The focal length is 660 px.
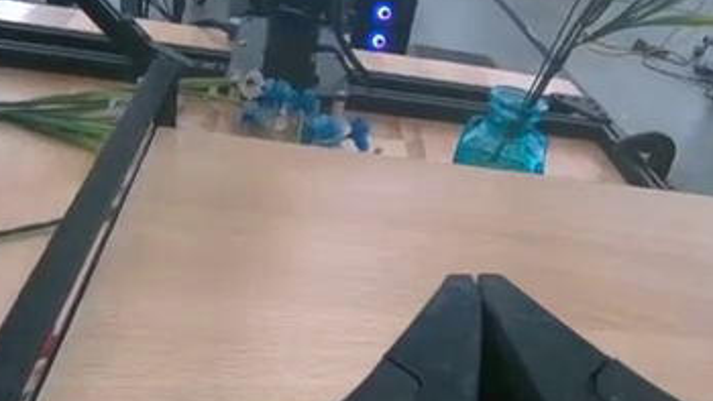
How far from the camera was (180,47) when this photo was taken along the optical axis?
735 millimetres

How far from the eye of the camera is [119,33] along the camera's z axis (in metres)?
0.67

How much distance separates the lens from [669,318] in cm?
25.4

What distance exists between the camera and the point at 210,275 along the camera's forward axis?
234 mm

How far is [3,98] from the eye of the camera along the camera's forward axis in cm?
61.8

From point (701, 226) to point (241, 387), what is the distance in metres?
0.25

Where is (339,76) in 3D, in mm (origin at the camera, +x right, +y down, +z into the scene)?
(-17, -134, 715)

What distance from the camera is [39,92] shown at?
64.1 cm

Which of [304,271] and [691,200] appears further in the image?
[691,200]

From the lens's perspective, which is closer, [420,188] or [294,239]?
[294,239]

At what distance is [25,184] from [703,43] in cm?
416.0

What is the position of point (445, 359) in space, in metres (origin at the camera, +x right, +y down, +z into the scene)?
(0.010, 0.018, 0.074)

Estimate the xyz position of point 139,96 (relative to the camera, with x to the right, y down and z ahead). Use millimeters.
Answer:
(-85, -41, 268)

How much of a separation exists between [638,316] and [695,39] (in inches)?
168.66

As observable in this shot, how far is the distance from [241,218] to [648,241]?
18.8cm

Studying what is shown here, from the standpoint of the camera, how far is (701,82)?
11.868 feet

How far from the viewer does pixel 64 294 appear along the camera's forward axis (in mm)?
170

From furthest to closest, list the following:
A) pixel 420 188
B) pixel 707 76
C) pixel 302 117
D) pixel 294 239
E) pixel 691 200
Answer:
pixel 707 76, pixel 302 117, pixel 691 200, pixel 420 188, pixel 294 239

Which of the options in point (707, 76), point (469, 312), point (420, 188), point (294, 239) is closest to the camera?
point (469, 312)

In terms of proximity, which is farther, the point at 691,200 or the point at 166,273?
the point at 691,200

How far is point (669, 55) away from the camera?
12.511 ft

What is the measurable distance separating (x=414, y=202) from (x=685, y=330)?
0.12 metres

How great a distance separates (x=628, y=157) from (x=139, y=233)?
594 millimetres
